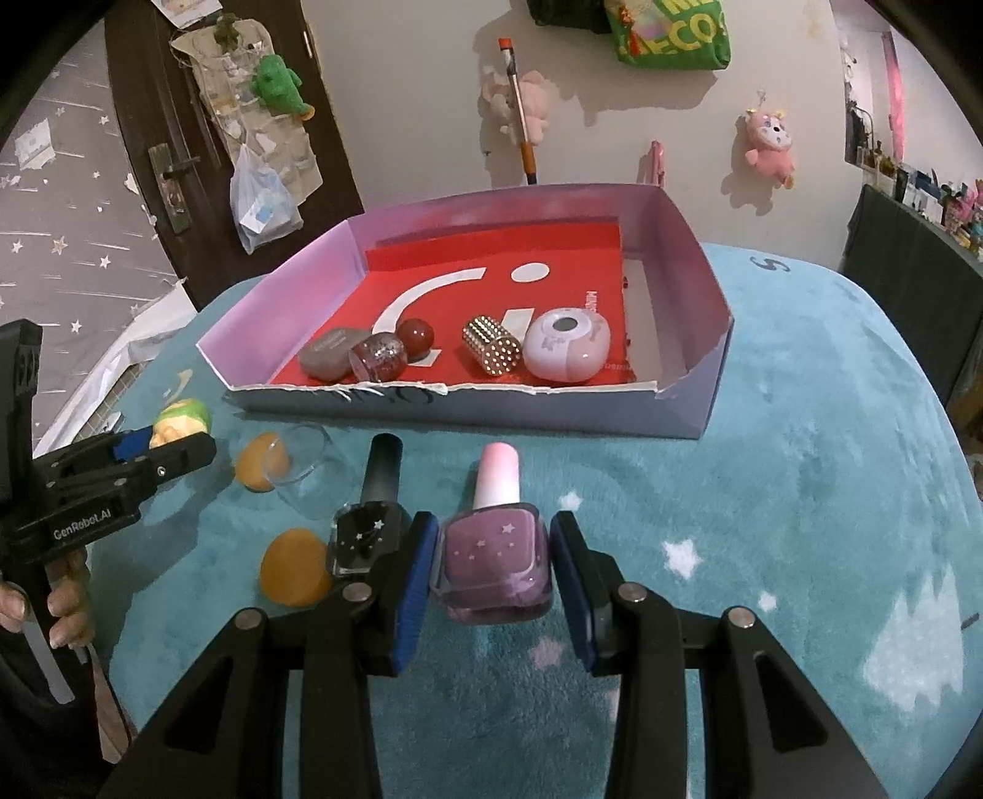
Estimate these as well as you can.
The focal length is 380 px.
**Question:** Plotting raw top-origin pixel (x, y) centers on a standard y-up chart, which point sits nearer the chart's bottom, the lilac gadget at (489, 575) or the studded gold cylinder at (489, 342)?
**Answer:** the studded gold cylinder

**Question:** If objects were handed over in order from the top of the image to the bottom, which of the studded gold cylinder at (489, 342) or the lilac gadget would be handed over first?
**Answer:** the studded gold cylinder

